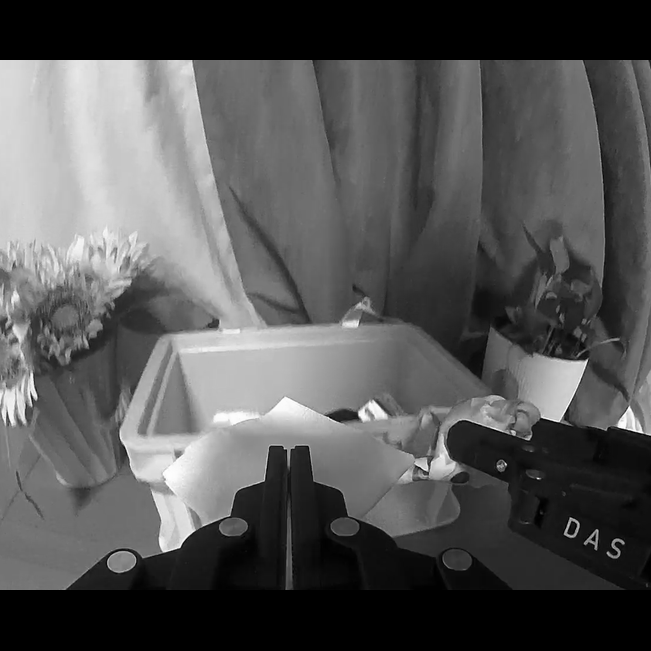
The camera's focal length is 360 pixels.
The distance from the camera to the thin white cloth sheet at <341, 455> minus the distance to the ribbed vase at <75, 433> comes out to -13 cm.
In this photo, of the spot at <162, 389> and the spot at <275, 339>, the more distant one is the spot at <275, 339>.
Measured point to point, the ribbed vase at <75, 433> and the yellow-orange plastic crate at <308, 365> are 26 cm apart.
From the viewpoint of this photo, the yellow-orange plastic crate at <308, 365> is 39 cm away.
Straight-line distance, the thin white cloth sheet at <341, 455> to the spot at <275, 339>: 25 cm.
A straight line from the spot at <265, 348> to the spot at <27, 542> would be 34 cm long.
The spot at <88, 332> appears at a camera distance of 22 cm.
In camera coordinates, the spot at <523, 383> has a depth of 35 cm.
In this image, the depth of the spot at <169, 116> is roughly 35 cm.
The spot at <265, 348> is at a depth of 38 cm.
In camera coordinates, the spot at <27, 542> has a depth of 21 cm.
